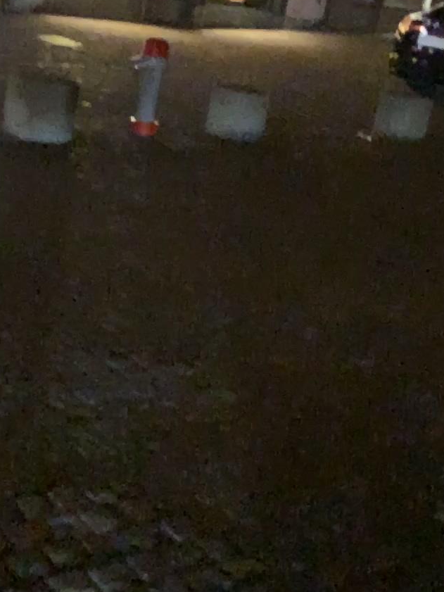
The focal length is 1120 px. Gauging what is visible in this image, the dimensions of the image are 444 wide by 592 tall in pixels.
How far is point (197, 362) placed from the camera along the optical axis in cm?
375

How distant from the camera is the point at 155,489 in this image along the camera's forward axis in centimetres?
283

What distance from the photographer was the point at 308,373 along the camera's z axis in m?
3.83

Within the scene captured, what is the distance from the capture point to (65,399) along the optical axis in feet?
10.7

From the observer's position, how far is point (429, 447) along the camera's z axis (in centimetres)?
340

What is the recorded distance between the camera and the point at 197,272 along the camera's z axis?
187 inches

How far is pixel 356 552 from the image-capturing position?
2719mm
